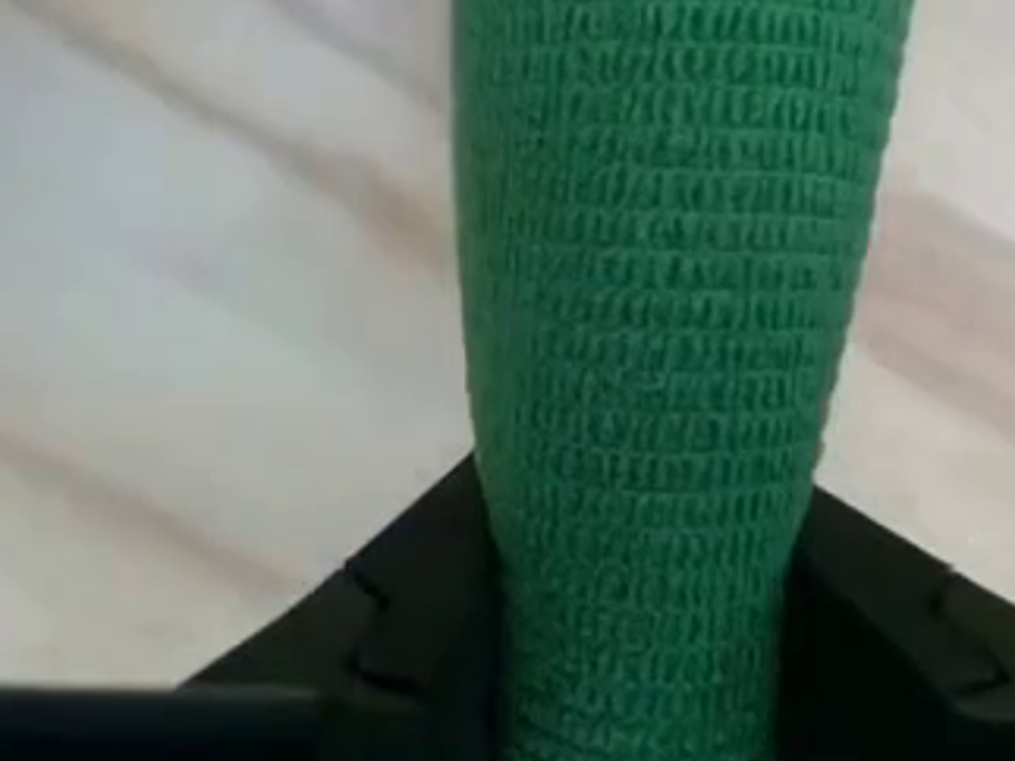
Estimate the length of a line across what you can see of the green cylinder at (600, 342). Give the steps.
True size ≈ 2.9 cm
Edge pixels: (466, 342), (843, 342)
Size in pixels = 843 - 466 = 377 px
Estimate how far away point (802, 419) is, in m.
0.076
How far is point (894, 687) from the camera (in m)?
0.064
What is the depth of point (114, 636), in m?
0.174
